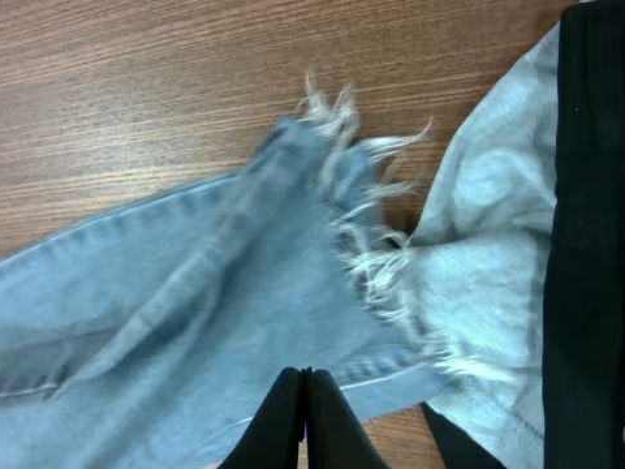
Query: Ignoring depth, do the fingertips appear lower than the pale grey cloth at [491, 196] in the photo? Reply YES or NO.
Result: YES
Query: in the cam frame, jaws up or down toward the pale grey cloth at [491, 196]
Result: up
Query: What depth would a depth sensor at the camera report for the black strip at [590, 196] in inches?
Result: ~5.9 inches
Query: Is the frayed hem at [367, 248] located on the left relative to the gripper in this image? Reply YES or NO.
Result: NO
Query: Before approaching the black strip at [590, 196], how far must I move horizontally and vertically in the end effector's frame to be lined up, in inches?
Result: right 4.0 inches; up 0.8 inches
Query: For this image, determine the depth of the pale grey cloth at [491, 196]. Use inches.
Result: ~6.7 inches
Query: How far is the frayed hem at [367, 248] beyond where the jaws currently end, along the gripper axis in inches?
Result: ~3.9 inches
